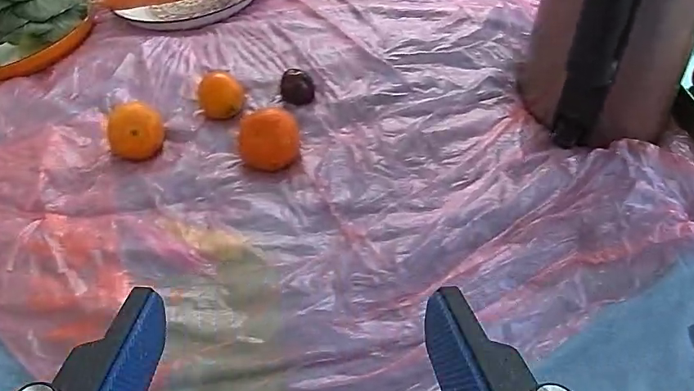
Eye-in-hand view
The orange at (268, 133) less wide than 3.2 inches?
1. Yes
2. No
1
